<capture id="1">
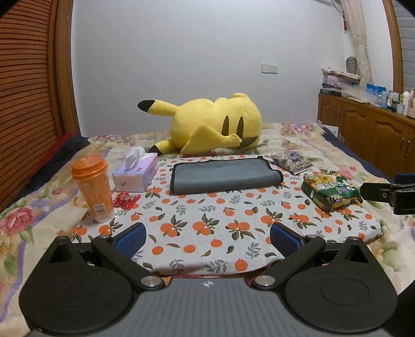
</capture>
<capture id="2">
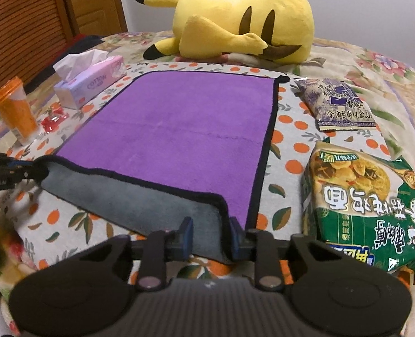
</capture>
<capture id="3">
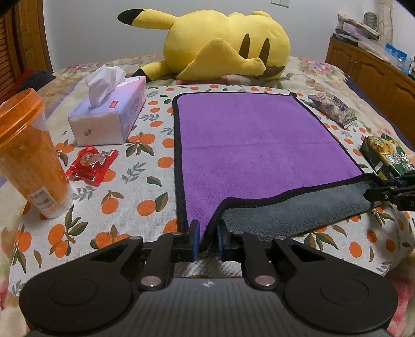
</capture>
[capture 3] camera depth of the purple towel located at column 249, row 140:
278 millimetres
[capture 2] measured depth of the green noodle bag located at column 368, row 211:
126 millimetres
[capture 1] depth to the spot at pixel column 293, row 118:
1840 millimetres
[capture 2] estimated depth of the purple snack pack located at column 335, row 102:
251 millimetres
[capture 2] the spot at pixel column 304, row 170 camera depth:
204 millimetres
